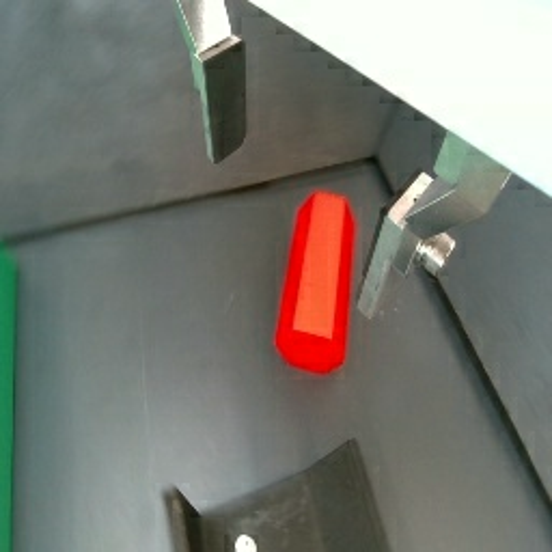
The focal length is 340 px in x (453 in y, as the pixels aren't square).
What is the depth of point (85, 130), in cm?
29.8
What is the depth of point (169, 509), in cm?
15.4
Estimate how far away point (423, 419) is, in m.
0.24
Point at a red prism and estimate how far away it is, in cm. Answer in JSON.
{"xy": [313, 324], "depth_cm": 22.7}
